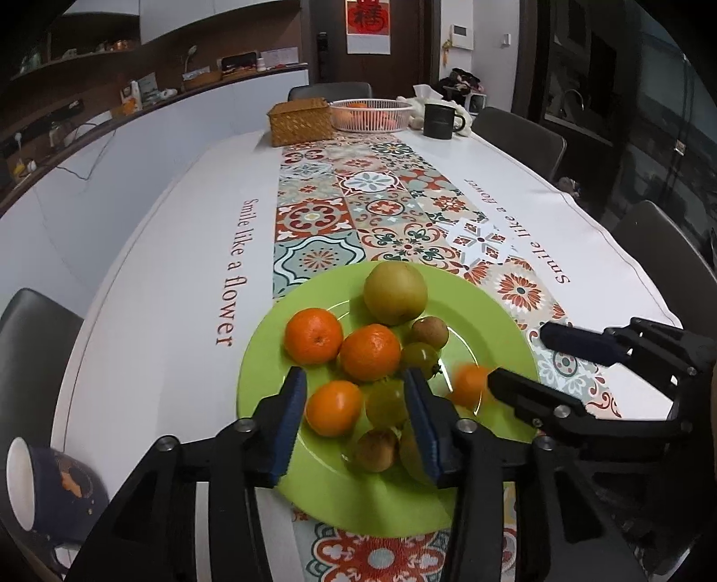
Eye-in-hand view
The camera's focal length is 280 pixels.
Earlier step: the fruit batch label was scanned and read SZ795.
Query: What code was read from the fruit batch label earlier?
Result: The fruit batch label read SZ795.
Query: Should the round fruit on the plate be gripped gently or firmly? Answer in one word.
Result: Gently
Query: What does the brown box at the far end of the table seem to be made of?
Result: It seems to be made of woven wicker or a similar fibre.
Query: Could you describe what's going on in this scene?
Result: A plate holding an assortment of fruit sits on a long white table, with dark gripper fingers reaching over it. The table has a colourful patterned strip down its middle, and chairs stand around it. A basket and a black mug are towards the far end.
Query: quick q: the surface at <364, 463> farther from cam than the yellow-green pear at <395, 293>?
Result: no
